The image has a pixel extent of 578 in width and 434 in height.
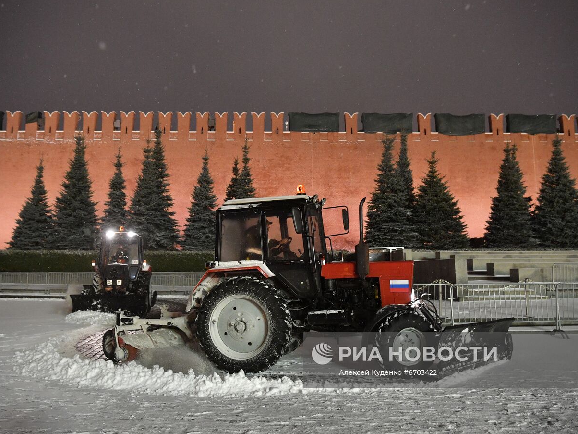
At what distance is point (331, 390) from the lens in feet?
13.1

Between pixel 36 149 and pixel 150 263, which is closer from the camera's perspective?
pixel 150 263

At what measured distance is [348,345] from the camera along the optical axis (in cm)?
540

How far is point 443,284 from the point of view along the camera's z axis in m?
8.41

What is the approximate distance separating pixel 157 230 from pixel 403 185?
14.5m

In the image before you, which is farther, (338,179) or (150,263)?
(338,179)

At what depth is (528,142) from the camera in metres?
27.3

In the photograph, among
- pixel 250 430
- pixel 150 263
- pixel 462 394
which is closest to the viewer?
pixel 250 430

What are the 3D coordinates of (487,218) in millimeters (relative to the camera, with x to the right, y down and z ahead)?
(12904, 122, 27339)

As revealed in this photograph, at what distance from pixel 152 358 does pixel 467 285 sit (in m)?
6.11

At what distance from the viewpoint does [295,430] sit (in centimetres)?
307

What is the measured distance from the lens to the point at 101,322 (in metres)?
8.86

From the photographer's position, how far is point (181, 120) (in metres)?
27.6

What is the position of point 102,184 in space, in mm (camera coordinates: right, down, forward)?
(-11744, -2067, 27482)

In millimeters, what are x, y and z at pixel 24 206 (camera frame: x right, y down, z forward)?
(-15852, -606, 26210)

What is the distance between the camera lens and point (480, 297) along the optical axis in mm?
10750

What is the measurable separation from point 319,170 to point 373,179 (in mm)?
3475

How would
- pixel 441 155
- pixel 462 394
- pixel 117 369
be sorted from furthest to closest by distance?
pixel 441 155, pixel 117 369, pixel 462 394

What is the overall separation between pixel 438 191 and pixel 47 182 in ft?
78.4

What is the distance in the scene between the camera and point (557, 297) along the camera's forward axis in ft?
23.2

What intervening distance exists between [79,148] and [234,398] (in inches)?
1062

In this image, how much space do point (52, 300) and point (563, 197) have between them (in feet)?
85.3

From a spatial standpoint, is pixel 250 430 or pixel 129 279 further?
pixel 129 279
